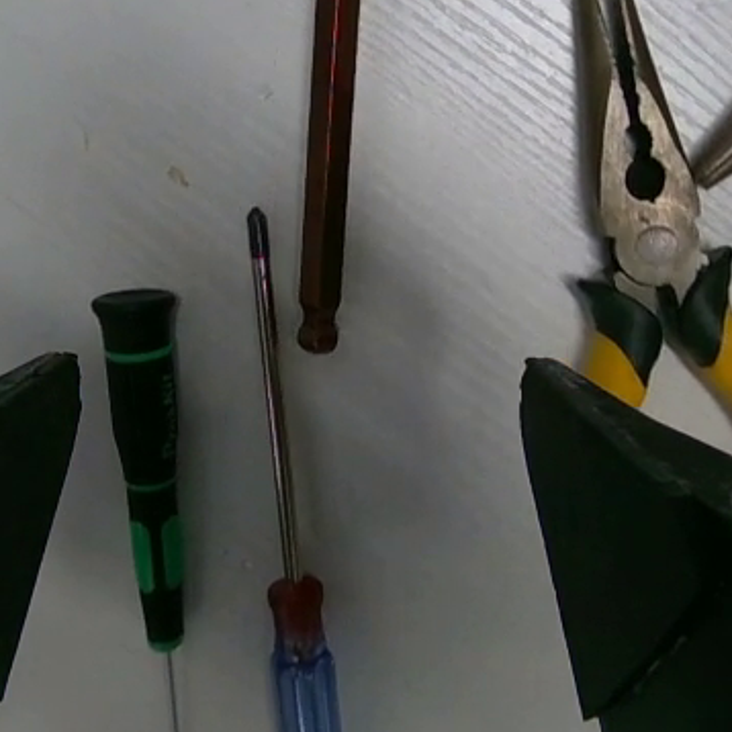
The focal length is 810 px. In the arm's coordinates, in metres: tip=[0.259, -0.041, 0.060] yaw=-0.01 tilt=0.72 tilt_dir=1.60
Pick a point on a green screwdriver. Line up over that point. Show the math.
Green screwdriver: at (138, 317)
Going straight down, the gripper lands at: (311, 322)
Offset right in the image ≈ -0.041 m
Offset up in the image ≈ 0.003 m
Image right, in the arm's axes = (cos(yaw), sin(yaw)) = (cos(-0.01), sin(-0.01)) = (1.000, -0.010)
Image up, in the arm's axes = (-sin(yaw), cos(yaw)) = (0.010, 1.000)
Move = offset right · image right + offset up · image up = -0.041 · (1.000, -0.010) + 0.003 · (0.010, 1.000) = (-0.041, 0.003) m
New position = tip + move = (0.259, -0.041) + (-0.041, 0.003) = (0.218, -0.038) m
Distance to move = √((-0.041)² + 0.003²) = 0.041 m
Lined up to begin with (within 0.02 m)? 0.041 ≥ 0.02, so no
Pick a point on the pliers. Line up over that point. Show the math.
Pliers: at (663, 281)
Going straight down, the gripper lands at: (311, 322)
Offset right in the image ≈ 0.080 m
Offset up in the image ≈ 0.012 m
Image right, in the arm's axes = (cos(yaw), sin(yaw)) = (cos(-0.01), sin(-0.01)) = (1.000, -0.010)
Image up, in the arm's axes = (-sin(yaw), cos(yaw)) = (0.010, 1.000)
Move = offset right · image right + offset up · image up = 0.080 · (1.000, -0.010) + 0.012 · (0.010, 1.000) = (0.080, 0.011) m
New position = tip + move = (0.259, -0.041) + (0.080, 0.011) = (0.339, -0.030) m
Distance to move = √(0.080² + 0.011²) = 0.081 m
Lined up to begin with (within 0.02 m)? 0.081 ≥ 0.02, so no
